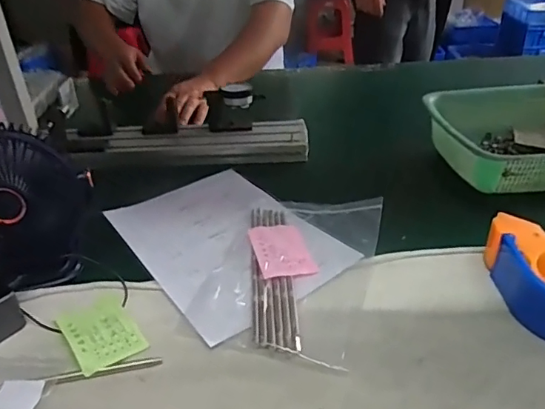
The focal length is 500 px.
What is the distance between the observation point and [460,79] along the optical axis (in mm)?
1234

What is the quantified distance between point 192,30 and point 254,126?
1.860 feet

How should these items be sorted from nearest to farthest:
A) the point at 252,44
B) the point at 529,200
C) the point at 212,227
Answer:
the point at 212,227 → the point at 529,200 → the point at 252,44

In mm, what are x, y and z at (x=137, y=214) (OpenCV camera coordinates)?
(-192, 14, 711)

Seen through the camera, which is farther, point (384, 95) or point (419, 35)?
point (419, 35)

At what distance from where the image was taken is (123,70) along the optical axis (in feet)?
3.593

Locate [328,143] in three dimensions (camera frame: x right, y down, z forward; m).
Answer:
(0.141, -0.154, 1.261)

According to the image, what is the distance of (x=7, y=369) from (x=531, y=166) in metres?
0.652

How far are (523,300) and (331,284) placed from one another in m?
0.195

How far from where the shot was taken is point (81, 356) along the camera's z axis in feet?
1.587

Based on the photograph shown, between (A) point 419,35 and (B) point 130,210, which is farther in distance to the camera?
(A) point 419,35

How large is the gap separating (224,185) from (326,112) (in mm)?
551

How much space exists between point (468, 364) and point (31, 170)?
47.0 cm

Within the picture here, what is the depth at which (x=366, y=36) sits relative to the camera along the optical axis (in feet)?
6.610

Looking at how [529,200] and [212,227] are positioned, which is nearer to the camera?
[212,227]

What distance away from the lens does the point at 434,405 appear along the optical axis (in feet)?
1.403

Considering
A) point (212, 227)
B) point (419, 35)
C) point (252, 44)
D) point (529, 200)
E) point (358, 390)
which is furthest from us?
point (419, 35)

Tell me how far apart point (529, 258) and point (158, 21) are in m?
1.204

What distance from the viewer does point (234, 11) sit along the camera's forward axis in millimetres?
1271

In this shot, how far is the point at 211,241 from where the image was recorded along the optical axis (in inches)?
25.34

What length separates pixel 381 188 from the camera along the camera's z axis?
1.255 metres

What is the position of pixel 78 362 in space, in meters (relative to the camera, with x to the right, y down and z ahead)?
(-0.188, 0.153, 0.483)

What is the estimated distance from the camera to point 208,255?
618 millimetres
